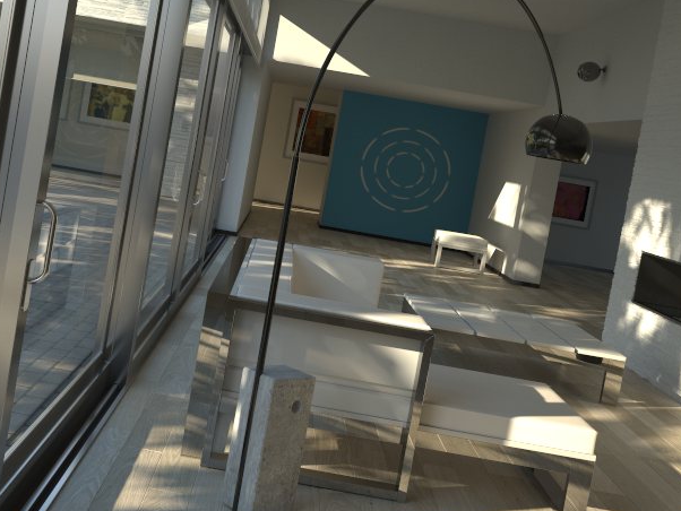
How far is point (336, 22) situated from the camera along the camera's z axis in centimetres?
1202

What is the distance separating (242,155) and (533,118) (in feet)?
12.1

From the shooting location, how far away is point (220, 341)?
12.5ft

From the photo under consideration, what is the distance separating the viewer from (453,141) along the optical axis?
15.7 metres

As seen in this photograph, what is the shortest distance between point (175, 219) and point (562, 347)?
2468 millimetres

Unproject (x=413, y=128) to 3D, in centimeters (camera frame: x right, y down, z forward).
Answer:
(113, -198, 1563)

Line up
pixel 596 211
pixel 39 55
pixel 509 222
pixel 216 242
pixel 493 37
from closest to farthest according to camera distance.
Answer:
pixel 39 55 → pixel 216 242 → pixel 493 37 → pixel 509 222 → pixel 596 211

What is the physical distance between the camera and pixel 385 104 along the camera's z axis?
51.1ft

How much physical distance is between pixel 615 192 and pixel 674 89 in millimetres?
9495

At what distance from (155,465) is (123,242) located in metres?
1.23

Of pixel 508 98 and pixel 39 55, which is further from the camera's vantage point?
pixel 508 98

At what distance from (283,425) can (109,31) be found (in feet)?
4.87

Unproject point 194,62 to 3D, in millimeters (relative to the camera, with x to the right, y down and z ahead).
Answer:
(-808, -1066, 5451)

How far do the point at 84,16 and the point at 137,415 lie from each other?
1888mm

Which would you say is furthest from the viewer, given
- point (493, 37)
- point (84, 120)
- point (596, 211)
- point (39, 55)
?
point (596, 211)

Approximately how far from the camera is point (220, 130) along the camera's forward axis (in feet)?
26.9

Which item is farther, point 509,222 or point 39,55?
point 509,222

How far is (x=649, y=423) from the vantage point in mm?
6024

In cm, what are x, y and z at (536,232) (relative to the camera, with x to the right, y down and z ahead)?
(237, -29, 1242)

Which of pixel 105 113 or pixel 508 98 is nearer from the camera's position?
pixel 105 113

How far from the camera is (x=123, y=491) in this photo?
339 centimetres

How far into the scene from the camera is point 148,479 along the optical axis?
354cm

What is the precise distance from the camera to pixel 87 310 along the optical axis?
4.01m
